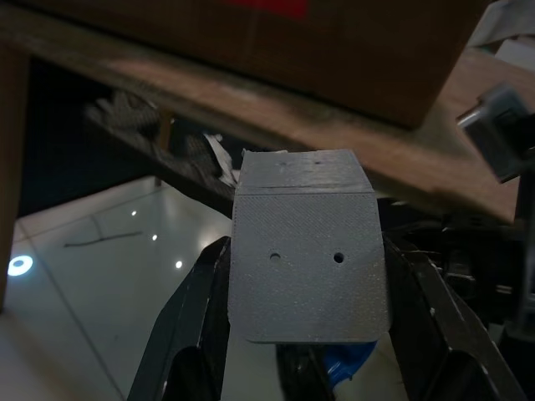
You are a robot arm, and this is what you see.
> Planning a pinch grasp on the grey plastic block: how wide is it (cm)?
4
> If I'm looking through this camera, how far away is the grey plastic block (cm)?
10
